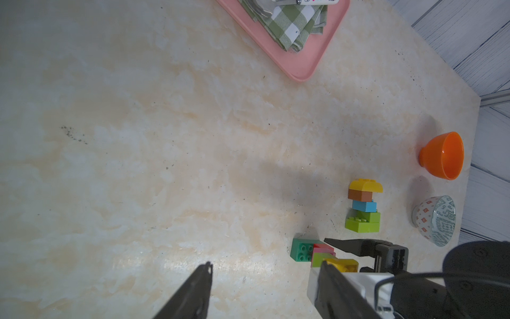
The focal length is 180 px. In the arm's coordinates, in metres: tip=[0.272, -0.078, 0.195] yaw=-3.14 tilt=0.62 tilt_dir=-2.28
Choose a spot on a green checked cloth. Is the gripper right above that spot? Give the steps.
Green checked cloth: at (296, 21)
Spot straight below the gripper: (208, 204)
Offset right in the picture ≈ 0.135 m
Offset up in the picture ≈ 0.270 m
Picture right, in the arm's axes = (cos(yaw), sin(yaw)) = (cos(-3.14), sin(-3.14)) = (-1.000, -0.002)
Picture up, in the arm's axes = (-sin(yaw), cos(yaw)) = (0.002, -1.000)
Move = offset right × picture right + offset up × picture up = 0.135 × (-1.000, -0.002) + 0.270 × (0.002, -1.000) = (-0.134, -0.270) m
New position = tip + move = (0.272, -0.078) + (-0.134, -0.270) = (0.138, -0.348) m
Length of the move = √((-0.134)² + (-0.270)²) = 0.301 m
Lined up (within 0.02 m)? 0.301 ≥ 0.02, so no
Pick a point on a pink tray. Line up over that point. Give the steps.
Pink tray: at (298, 64)
Spot straight below the gripper: (208, 204)
Offset right in the picture ≈ 0.149 m
Offset up in the picture ≈ 0.215 m
Picture right, in the arm's axes = (cos(yaw), sin(yaw)) = (cos(-3.14), sin(-3.14)) = (-1.000, -0.002)
Picture up, in the arm's axes = (-sin(yaw), cos(yaw)) = (0.002, -1.000)
Move = offset right × picture right + offset up × picture up = 0.149 × (-1.000, -0.002) + 0.215 × (0.002, -1.000) = (-0.149, -0.215) m
New position = tip + move = (0.272, -0.078) + (-0.149, -0.215) = (0.123, -0.293) m
Length of the move = √((-0.149)² + (-0.215)²) = 0.262 m
Lined up before moving (within 0.02 m)? 0.262 ≥ 0.02, so no
